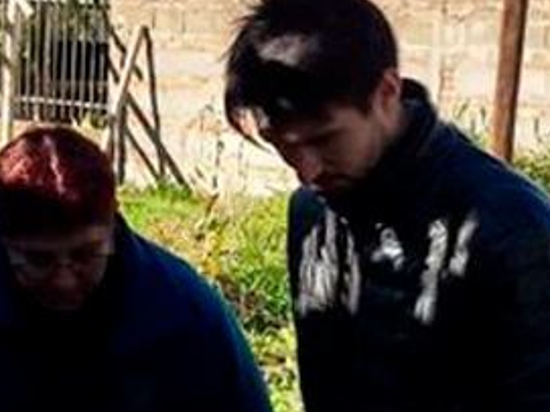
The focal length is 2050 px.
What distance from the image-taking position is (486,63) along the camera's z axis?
13.4 metres

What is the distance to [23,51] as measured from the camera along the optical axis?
714 inches

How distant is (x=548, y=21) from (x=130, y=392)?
10.1m

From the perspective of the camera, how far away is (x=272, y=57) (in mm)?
2464

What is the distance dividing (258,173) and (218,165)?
73cm

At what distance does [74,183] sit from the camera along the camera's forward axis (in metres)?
2.67

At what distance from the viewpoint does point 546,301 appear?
2420 mm

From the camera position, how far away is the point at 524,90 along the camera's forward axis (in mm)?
12776

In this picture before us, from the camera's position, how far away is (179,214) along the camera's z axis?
13375 mm

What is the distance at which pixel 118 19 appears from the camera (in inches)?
654

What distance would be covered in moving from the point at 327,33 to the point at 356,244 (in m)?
0.28

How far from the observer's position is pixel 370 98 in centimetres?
247

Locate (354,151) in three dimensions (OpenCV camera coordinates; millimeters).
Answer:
(93, -65, 2483)

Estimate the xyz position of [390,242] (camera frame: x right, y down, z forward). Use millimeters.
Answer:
(138, 45, 2521)

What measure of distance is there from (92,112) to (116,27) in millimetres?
794

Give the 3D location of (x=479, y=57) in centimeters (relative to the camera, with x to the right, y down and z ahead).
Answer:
(129, -94, 1345)
